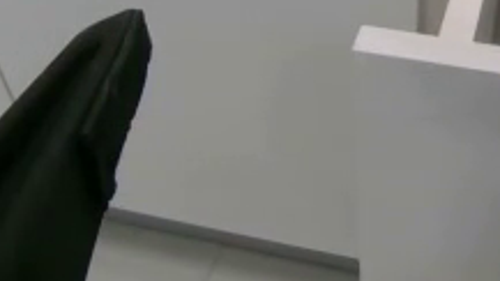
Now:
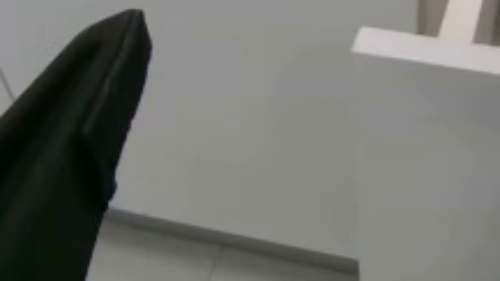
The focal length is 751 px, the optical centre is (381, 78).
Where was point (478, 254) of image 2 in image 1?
[478, 254]
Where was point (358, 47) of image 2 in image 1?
[358, 46]
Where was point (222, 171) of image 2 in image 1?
[222, 170]
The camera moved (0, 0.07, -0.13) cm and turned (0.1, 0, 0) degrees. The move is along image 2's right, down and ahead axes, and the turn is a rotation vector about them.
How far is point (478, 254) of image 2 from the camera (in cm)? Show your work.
In image 1: (478, 254)
Lens distortion: small
Without the rotation = (478, 254) rotated by (-0.1, 0, 0) degrees = (478, 255)
Shift in y = 255 - 254 = 1 px, too small to triangulate
Depth ≈ 40.4 cm
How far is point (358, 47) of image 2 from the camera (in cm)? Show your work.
In image 1: (358, 46)
Lens distortion: small
Without the rotation = (358, 46) rotated by (-0.1, 0, 0) degrees = (358, 47)
Shift in x = 358 - 358 = 0 px, too small to triangulate
Depth ≈ 33.1 cm
